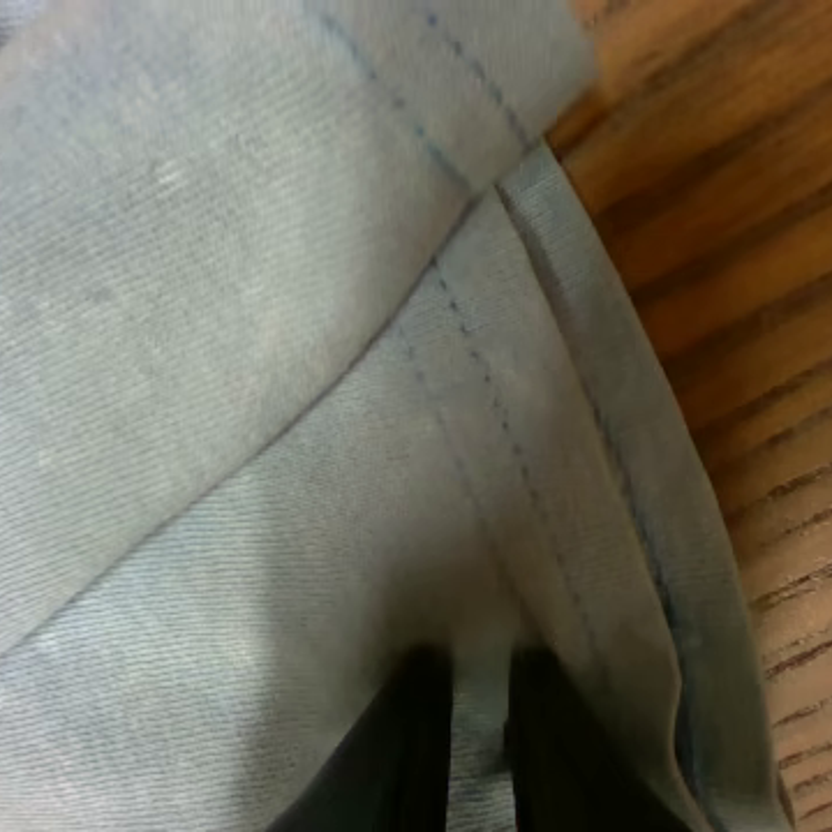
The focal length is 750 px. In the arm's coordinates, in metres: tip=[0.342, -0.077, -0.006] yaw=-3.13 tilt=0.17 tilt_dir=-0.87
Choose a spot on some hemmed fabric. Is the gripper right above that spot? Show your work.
Hemmed fabric: at (91, 347)
Spot straight below the gripper: (474, 688)
Error right in the picture ≈ -0.041 m
Error up in the picture ≈ 0.043 m
Picture right, in the arm's axes = (cos(yaw), sin(yaw)) = (cos(-3.13), sin(-3.13)) = (-1.000, -0.012)
Picture up, in the arm's axes = (-sin(yaw), cos(yaw)) = (0.012, -1.000)
Move = error right × picture right + error up × picture up = -0.041 × (-1.000, -0.012) + 0.043 × (0.012, -1.000) = (0.042, -0.043) m
Goal = tip + move = (0.342, -0.077) + (0.042, -0.043) = (0.384, -0.120) m
Length of the move = √(0.042² + (-0.043)²) = 0.060 m
Lined up (within 0.02 m)? 0.060 ≥ 0.02, so no
